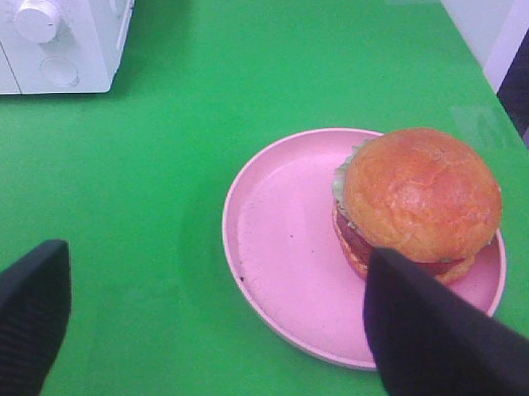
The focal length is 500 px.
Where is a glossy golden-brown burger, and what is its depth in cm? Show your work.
Location: (417, 199)
Opposite edges: (336, 206), (501, 206)
Span in the image = 501 - 336 = 165 px
Physical span ~ 10.2 cm
Depth = focal length * physical span / span in the image = 500 * 10.2 / 165 = 30.9 cm
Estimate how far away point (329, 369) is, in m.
0.335
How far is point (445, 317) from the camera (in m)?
0.089
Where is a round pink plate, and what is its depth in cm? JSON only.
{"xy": [288, 246], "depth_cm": 39.4}
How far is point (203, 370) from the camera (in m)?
0.338
